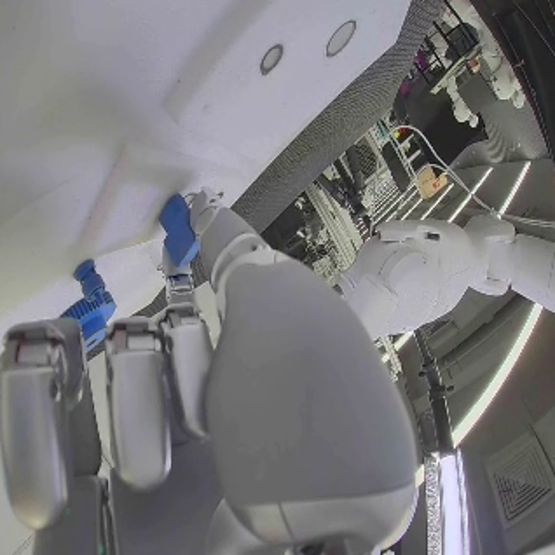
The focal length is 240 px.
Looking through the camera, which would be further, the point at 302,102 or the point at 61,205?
the point at 302,102

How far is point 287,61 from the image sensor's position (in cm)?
10.2

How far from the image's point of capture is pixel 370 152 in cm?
258.3

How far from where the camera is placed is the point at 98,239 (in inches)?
4.07

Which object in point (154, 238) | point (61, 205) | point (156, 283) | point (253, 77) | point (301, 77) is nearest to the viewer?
point (61, 205)

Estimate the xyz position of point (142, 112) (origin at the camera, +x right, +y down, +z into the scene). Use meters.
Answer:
(-0.046, -0.049, 0.068)

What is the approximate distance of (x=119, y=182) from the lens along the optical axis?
0.086 metres

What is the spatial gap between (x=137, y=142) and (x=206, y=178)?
7.2 cm

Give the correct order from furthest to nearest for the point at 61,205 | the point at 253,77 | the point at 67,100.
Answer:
the point at 253,77 > the point at 61,205 > the point at 67,100

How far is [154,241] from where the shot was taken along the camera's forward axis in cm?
16.6

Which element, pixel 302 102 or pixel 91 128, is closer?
pixel 91 128

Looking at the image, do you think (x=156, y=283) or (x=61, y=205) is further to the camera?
(x=156, y=283)

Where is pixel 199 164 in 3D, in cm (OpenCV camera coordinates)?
(-4.4, -5.4, 12.8)

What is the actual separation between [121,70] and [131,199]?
64 millimetres

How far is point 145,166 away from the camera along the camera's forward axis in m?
0.093

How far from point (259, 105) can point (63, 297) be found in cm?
15.3

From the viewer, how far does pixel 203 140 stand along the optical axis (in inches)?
4.39

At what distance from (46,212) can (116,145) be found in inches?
1.36

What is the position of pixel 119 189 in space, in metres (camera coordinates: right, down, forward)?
(-0.070, -0.034, 0.089)

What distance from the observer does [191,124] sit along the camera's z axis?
95 millimetres

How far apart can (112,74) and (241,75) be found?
5.8 cm

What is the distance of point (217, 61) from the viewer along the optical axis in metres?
0.074

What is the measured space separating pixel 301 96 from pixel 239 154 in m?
0.053
